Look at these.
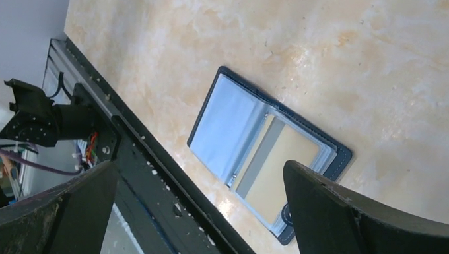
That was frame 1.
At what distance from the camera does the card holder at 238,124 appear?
approximately 282 mm
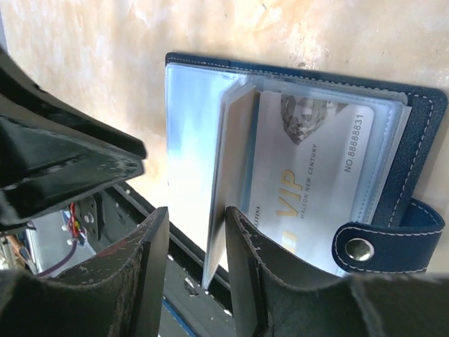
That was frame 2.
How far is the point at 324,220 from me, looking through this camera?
approximately 147 mm
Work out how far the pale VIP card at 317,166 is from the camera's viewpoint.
approximately 142 mm
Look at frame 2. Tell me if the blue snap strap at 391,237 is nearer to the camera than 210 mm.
yes
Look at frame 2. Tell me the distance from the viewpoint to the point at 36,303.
approximately 34 mm
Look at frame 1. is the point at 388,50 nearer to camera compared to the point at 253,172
yes
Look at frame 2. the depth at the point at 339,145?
approximately 132 mm
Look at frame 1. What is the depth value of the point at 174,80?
approximately 362 mm
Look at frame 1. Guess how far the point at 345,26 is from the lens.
approximately 224 mm
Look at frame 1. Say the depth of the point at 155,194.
approximately 391 mm
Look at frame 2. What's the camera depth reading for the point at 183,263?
approximately 269 mm
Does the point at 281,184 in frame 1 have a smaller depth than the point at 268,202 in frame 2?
no
